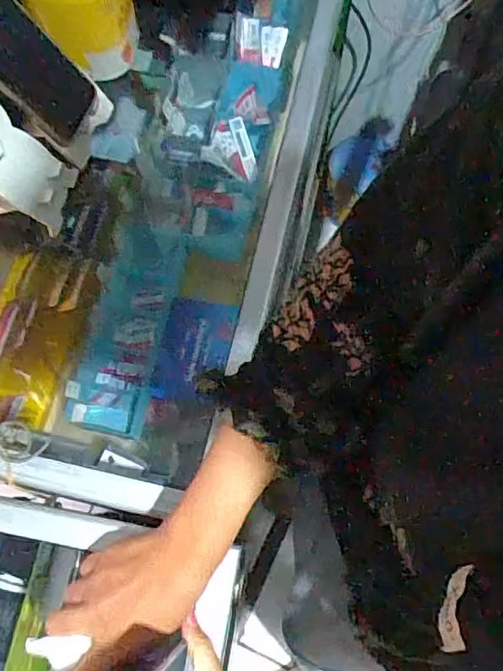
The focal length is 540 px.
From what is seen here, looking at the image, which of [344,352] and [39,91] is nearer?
[344,352]

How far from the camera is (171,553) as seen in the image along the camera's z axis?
1.270ft

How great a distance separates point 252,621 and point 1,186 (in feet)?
3.52

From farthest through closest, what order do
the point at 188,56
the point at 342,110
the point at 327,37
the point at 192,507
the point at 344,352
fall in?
the point at 342,110 > the point at 327,37 > the point at 188,56 > the point at 192,507 > the point at 344,352

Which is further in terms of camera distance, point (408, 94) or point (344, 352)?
point (408, 94)

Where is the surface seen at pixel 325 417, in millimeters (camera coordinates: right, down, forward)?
(50, 56, 372)

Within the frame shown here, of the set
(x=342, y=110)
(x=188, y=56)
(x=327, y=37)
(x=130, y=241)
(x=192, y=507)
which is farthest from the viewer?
(x=342, y=110)

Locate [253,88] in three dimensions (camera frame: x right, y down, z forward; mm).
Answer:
(2, -355, 800)

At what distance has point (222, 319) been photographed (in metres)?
0.67

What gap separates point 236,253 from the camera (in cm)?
73.9

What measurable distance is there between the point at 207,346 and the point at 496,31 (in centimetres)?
77.5

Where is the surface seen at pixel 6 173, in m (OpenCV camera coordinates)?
(-0.241, -0.159, 0.531)

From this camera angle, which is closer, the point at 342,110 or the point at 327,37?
the point at 327,37

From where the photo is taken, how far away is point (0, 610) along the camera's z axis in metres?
0.72

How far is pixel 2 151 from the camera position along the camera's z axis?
53.2 cm

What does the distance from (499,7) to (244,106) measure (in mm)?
482

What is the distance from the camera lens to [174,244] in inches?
28.10

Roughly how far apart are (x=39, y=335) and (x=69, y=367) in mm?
70

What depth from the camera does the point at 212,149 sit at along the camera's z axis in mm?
749

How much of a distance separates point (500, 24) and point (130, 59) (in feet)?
2.17

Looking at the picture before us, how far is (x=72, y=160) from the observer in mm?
603

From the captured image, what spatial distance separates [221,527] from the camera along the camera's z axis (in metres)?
0.39

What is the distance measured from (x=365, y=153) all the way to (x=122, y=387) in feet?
3.49
